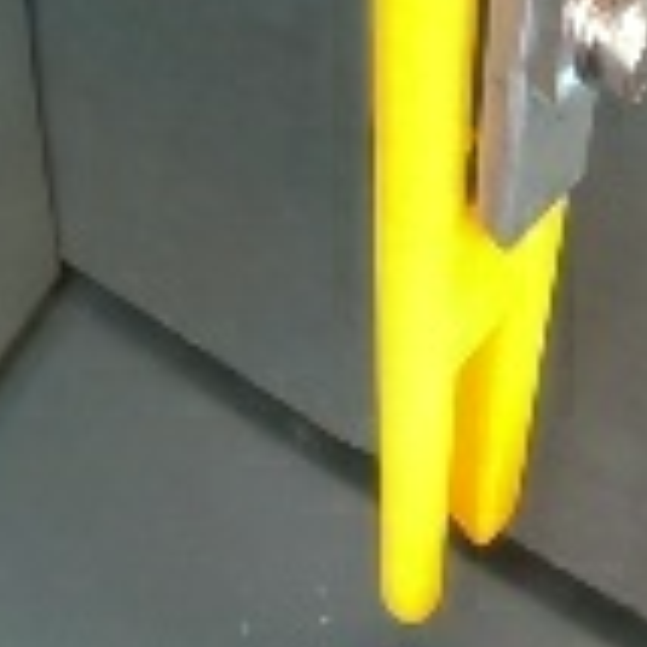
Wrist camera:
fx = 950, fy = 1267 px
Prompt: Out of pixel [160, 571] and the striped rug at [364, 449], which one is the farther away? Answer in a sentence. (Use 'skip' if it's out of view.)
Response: skip

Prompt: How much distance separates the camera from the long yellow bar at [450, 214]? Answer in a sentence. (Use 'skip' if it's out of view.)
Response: Its depth is about 149 millimeters.

